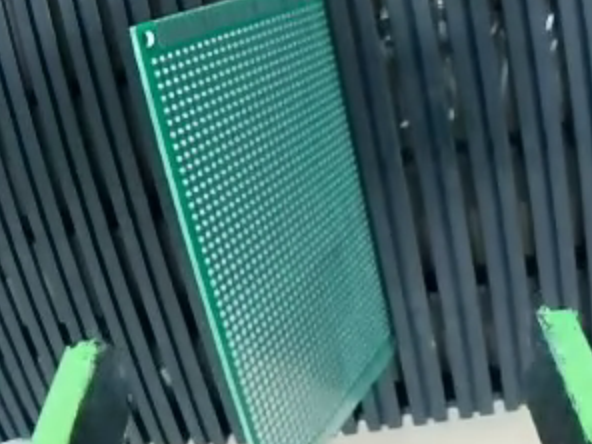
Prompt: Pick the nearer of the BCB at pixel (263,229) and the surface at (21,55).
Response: The closer one is the BCB at pixel (263,229).

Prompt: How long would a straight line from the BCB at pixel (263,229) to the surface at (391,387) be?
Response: 0.094m

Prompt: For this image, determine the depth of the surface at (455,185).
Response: Approximately 0.206m.

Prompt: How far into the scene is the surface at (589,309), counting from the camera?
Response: Close to 0.218m.

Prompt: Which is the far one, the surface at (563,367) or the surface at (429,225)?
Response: The surface at (429,225) is farther.

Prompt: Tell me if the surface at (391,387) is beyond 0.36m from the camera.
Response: No

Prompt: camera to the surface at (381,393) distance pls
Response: About 0.239m from the camera.

